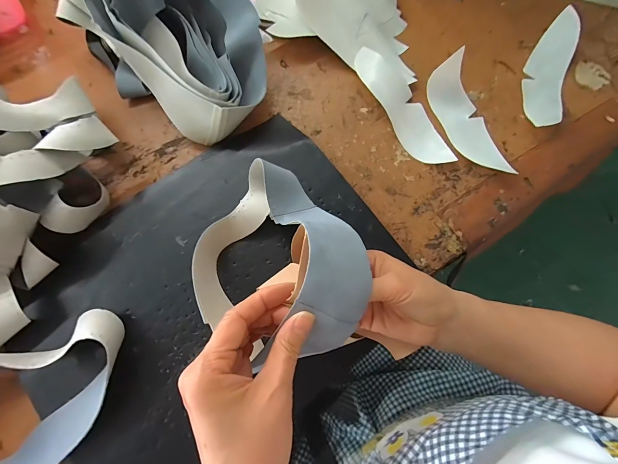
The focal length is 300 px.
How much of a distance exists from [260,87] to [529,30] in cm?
43.0

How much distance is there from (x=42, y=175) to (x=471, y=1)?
656 mm

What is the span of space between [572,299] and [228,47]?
1.29m

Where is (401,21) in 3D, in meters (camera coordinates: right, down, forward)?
(0.148, -0.336, 0.479)

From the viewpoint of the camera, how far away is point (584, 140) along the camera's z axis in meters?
0.43

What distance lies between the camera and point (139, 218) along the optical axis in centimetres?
36.5

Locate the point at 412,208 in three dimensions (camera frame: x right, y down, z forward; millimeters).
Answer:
(137, -31, 398)

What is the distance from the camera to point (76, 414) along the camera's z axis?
29.5 centimetres

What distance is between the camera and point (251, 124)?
42.3cm

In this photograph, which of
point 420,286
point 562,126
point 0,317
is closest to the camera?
point 420,286

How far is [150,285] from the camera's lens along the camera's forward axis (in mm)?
345

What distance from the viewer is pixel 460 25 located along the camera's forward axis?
48.4 cm

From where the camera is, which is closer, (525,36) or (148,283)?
(148,283)

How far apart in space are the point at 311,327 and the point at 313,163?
0.762 ft

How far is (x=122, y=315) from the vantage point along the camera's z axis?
0.33 meters

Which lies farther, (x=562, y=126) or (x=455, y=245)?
(x=562, y=126)

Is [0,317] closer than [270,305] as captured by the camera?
No

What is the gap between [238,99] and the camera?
386 mm

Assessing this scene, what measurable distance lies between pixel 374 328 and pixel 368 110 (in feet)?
1.00

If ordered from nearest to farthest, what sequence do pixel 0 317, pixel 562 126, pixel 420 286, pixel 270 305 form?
pixel 270 305, pixel 420 286, pixel 0 317, pixel 562 126

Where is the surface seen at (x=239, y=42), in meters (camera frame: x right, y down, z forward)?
(-0.089, -0.244, 0.387)

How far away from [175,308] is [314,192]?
0.692ft

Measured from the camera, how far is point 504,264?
1.10 metres
